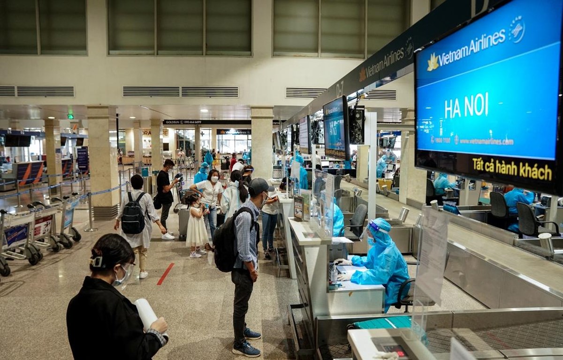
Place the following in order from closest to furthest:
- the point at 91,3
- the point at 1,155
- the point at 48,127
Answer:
the point at 91,3 → the point at 48,127 → the point at 1,155

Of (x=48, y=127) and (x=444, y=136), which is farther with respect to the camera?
(x=48, y=127)

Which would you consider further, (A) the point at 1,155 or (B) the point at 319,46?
(A) the point at 1,155

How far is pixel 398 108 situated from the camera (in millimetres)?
10422

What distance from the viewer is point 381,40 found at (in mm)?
10312

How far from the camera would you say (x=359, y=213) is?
280 inches

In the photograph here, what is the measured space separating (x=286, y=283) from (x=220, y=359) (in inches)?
86.5

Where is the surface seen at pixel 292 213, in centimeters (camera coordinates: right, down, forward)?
(19, 59, 685)

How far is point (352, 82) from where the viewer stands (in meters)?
4.79

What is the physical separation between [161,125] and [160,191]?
888cm

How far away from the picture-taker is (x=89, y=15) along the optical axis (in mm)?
9898

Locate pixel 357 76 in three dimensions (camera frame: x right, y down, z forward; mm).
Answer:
(906, -1236, 4582)

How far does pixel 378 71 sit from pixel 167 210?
20.8 ft

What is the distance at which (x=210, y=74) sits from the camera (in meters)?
10.0

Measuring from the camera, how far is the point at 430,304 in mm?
2471

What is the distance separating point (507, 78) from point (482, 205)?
8911 mm

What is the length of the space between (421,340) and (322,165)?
58.4 feet

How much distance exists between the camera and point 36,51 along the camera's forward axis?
32.5 ft

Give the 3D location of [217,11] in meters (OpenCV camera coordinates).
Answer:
(-1.69, -4.49, 10.23)

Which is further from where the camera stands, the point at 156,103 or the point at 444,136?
the point at 156,103

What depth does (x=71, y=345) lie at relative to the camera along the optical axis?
2.03 m

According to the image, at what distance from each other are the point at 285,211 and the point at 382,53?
374cm

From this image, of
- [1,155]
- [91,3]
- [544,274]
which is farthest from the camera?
[1,155]
